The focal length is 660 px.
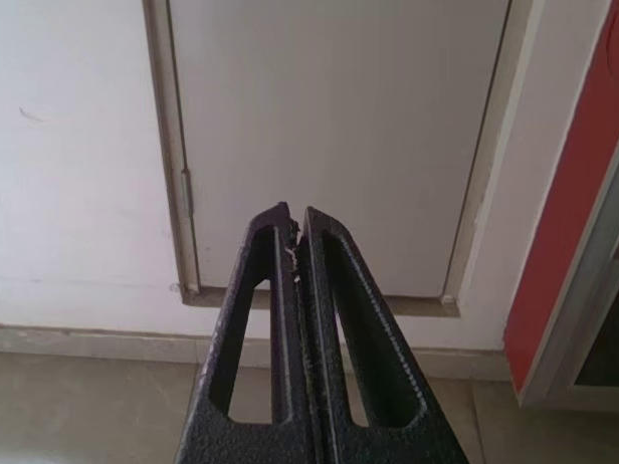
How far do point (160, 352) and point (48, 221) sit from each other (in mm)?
387

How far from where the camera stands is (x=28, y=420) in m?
1.277

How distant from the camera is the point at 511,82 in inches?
41.37

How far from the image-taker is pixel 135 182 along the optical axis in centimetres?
113.4

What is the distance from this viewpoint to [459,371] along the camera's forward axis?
140.4 cm

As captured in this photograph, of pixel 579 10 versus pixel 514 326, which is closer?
pixel 579 10

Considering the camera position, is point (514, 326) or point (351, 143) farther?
point (514, 326)

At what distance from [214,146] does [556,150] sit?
1.822 feet

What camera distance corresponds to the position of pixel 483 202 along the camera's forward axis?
3.846 feet

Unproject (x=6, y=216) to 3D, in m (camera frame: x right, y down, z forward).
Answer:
(-0.576, -0.031, 1.182)

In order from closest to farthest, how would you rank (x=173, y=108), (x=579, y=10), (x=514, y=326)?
(x=579, y=10), (x=173, y=108), (x=514, y=326)

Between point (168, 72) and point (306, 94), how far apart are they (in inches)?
8.95

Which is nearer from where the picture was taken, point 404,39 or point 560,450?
point 404,39

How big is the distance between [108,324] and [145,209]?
33.4 centimetres

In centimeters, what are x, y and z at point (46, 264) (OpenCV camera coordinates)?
(-52.8, 6.4, 125.6)

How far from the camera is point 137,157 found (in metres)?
1.105

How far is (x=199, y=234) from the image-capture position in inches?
49.16

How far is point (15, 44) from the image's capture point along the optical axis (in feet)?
3.209

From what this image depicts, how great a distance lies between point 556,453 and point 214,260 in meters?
0.759

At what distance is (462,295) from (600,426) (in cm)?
38.5

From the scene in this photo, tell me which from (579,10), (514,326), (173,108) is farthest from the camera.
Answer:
(514,326)

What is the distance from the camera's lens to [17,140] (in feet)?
3.545

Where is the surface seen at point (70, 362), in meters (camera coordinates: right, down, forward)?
(-0.533, 0.289, 1.394)
